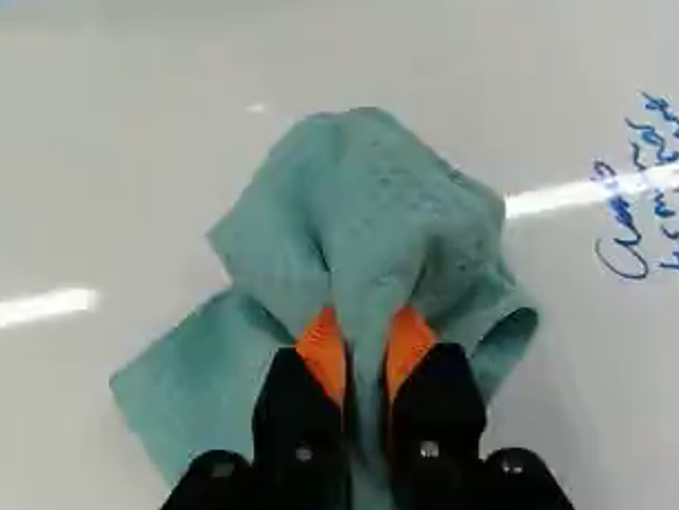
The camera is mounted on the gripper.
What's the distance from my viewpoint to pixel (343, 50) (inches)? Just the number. 13.2
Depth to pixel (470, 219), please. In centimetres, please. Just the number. 15.1
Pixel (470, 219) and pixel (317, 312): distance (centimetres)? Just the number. 5.3
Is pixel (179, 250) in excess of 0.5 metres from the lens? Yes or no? no
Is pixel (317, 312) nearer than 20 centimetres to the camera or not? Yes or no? yes
